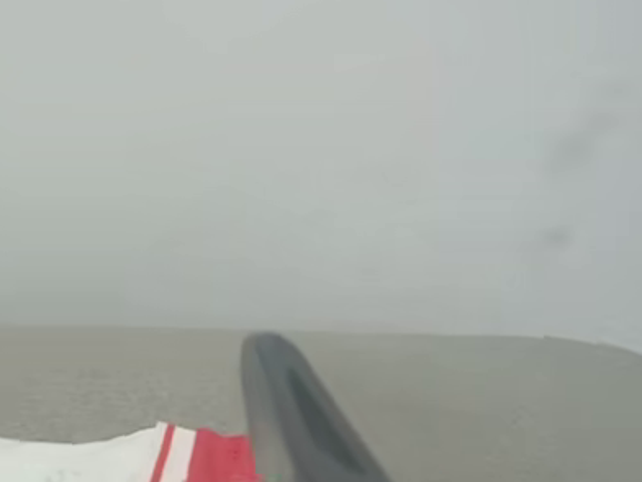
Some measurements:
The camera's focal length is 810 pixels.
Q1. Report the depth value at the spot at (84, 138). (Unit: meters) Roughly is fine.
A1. 0.59 m

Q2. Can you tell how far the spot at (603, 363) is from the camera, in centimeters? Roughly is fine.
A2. 67 cm

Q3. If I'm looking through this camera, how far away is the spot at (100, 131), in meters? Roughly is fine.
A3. 0.60 m

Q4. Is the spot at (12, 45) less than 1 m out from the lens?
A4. Yes

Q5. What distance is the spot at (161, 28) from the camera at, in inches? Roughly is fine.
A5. 23 in

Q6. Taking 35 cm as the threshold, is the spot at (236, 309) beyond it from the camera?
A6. Yes

